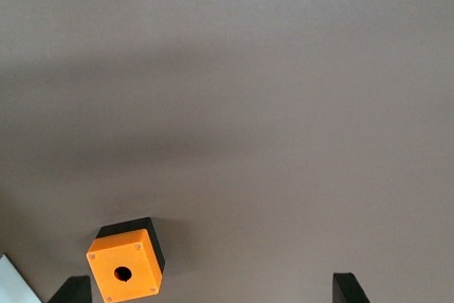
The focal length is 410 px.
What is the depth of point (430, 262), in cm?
59.4
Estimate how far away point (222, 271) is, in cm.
58.8
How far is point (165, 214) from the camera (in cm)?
55.8
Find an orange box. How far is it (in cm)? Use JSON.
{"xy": [125, 259], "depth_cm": 50.6}
